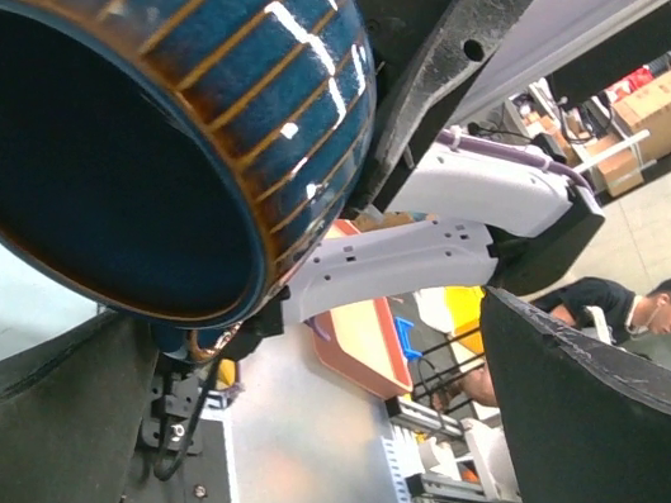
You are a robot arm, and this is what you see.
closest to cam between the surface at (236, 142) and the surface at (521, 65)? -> I'd say the surface at (236, 142).
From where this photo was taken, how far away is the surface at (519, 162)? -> Looks like 419 millimeters.
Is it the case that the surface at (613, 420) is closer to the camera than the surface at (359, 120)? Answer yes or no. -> Yes
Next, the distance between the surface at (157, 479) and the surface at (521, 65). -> That's roughly 676 millimeters.
